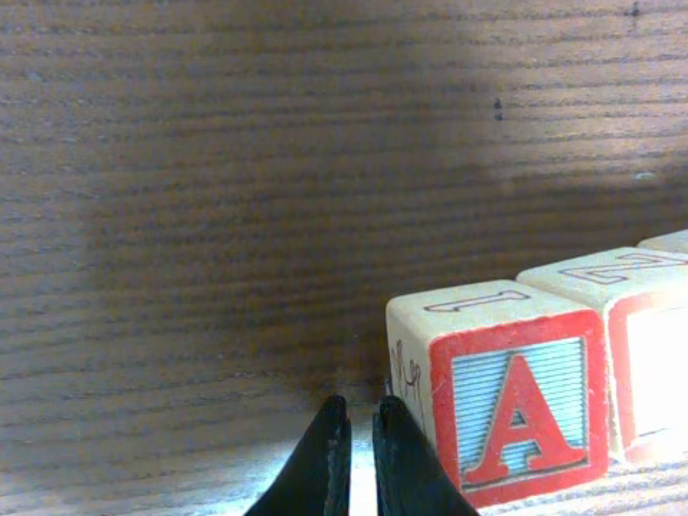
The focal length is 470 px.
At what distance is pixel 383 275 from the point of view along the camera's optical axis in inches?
3.86

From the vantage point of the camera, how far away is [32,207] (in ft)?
0.286

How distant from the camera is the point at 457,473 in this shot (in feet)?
0.244

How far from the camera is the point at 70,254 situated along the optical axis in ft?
0.292

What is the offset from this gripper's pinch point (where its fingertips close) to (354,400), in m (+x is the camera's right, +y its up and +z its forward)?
(0.000, 0.003, 0.005)

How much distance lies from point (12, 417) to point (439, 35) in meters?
0.113

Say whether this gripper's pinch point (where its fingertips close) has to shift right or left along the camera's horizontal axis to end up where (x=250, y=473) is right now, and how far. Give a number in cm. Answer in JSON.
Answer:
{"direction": "left", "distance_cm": 2.2}

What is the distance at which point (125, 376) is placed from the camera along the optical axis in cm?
9.3

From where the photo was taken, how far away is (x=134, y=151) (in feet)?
0.290

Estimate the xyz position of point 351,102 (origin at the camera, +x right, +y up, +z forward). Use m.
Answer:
(0.002, 0.031, 0.093)

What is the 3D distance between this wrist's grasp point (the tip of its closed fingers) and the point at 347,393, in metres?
0.007

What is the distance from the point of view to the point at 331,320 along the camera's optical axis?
9.7 cm

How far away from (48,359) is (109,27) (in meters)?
0.063

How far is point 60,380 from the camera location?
0.091 m

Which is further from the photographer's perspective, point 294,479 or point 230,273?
point 230,273

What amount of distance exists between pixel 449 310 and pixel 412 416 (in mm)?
20

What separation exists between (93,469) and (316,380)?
0.156 feet

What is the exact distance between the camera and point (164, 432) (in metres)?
0.095

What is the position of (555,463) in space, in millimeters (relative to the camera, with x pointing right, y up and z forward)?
(35, -34, 75)

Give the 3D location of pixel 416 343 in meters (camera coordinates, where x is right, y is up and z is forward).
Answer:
(0.012, -0.014, 0.077)

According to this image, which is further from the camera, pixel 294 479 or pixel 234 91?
pixel 234 91

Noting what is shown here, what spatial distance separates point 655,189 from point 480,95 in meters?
0.048

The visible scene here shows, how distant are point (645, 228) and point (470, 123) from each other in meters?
0.049

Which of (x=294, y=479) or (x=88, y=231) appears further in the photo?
(x=88, y=231)
